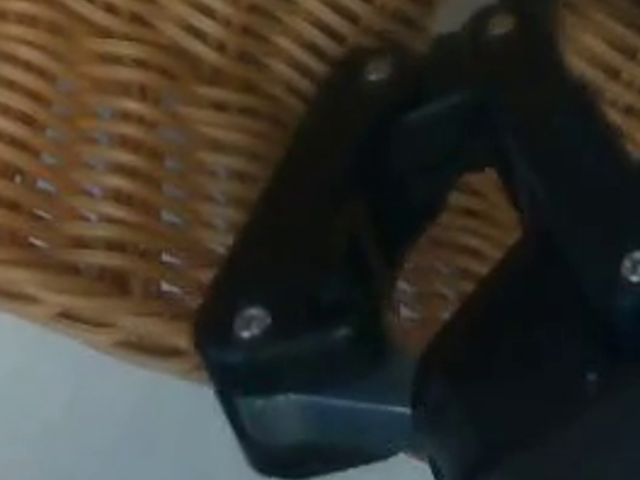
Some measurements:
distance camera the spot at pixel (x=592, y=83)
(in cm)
29.4cm
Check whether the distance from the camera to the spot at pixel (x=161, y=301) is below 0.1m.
no
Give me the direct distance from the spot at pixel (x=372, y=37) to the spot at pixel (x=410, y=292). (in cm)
6.0cm
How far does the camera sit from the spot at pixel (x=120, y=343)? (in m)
0.265m
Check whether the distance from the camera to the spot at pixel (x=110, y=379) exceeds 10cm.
yes
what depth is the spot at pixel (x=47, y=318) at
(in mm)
262mm
